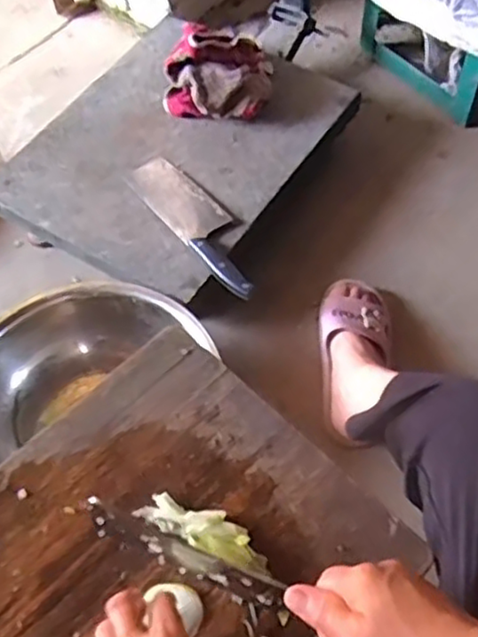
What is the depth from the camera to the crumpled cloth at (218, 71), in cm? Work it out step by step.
Edges: (164, 71), (273, 71)
Actual span across the view: about 17.5 cm
Span in pixels = 273 - 164 = 109 px
Focal length: about 690 px
Distance from the camera = focal length * actual span / span in pixels = 690 * 17.5 / 109 = 110.8 cm
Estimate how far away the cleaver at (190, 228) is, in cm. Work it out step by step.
Edges: (134, 169), (252, 291)
Actual span across the view: about 25.0 cm
Span in pixels = sqrt((252 - 134)^2 + (291 - 169)^2) = 170 px
Distance from the camera = focal length * actual span / span in pixels = 690 * 25.0 / 170 = 101.5 cm
